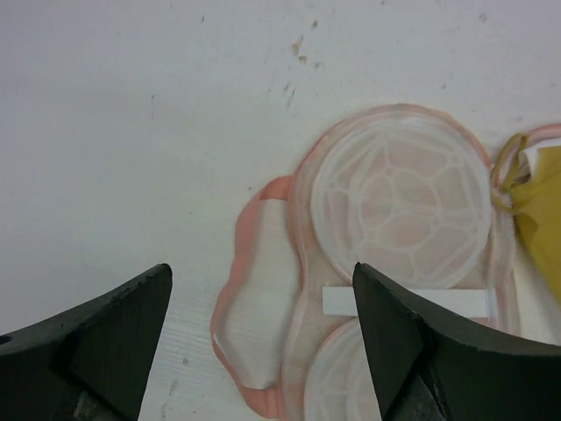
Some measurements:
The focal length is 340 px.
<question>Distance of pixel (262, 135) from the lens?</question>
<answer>About 30.7 cm</answer>
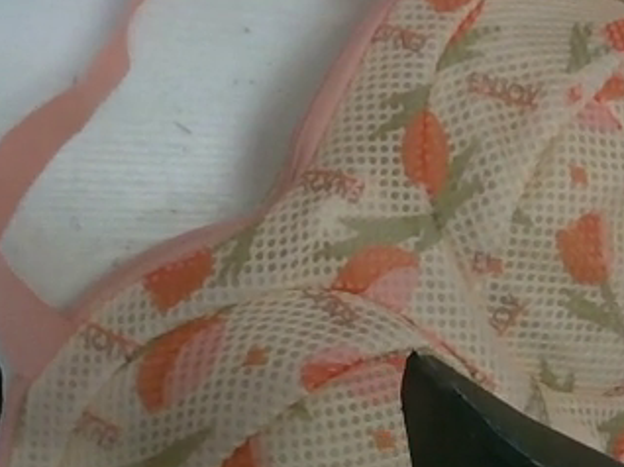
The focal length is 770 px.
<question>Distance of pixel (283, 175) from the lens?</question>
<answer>About 23.2 cm</answer>
